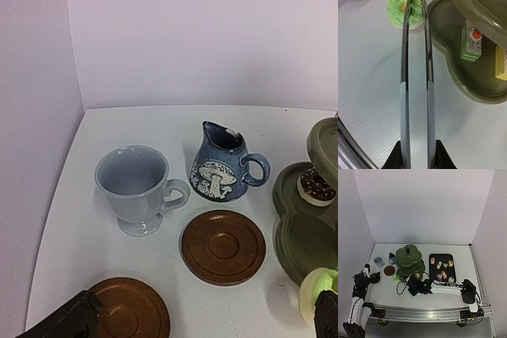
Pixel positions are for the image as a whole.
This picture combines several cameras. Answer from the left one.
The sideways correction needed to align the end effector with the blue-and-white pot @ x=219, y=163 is 0.6 inches right.
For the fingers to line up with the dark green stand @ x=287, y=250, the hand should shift 4.1 inches right.
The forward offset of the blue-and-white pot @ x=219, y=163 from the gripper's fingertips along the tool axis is 10.4 inches.
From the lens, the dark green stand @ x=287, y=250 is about 12.7 inches away.
